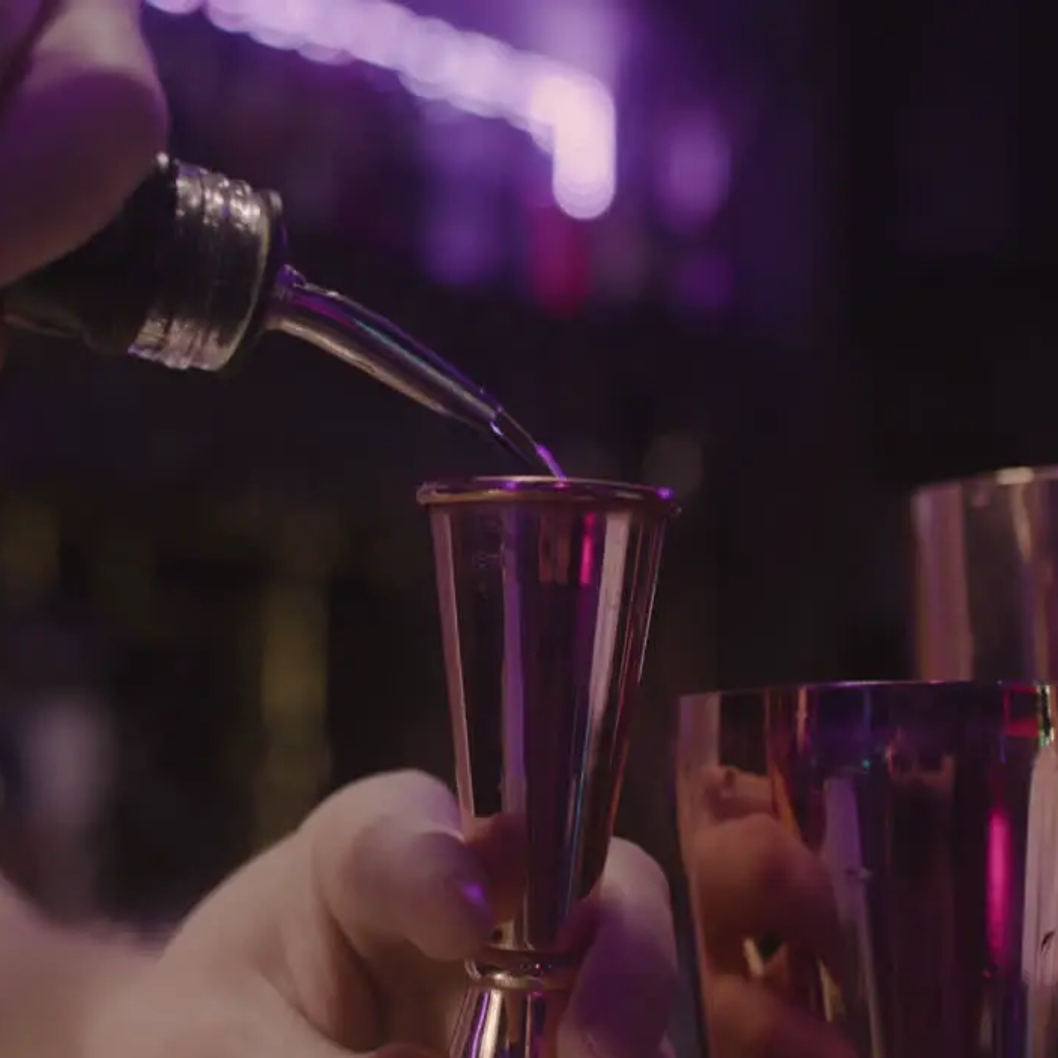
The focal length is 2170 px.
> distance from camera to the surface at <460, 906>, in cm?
Somewhere near 33.8 cm.
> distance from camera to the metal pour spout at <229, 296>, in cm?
Somewhere near 37.3 cm.
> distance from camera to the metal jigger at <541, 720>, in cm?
Somewhere near 34.1 cm.
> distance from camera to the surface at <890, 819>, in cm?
Somewhere near 35.4 cm.
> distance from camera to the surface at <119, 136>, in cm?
Somewhere near 35.9 cm.
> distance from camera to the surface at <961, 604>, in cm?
Somewhere near 44.2 cm.
